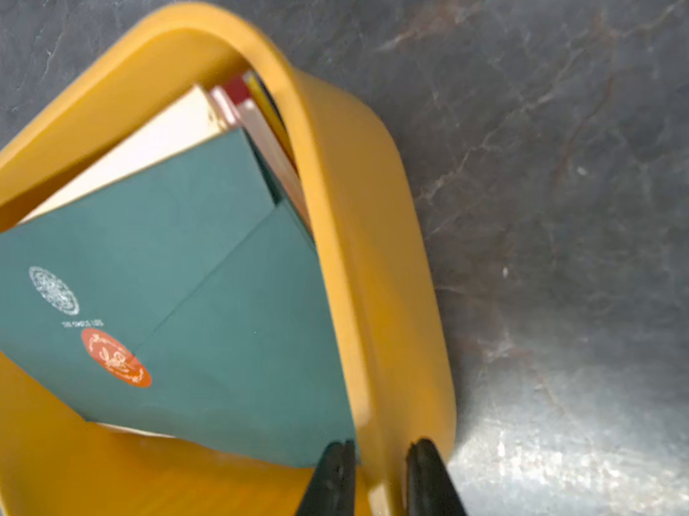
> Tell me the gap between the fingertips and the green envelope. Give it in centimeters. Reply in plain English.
Looks like 9.7 centimeters.
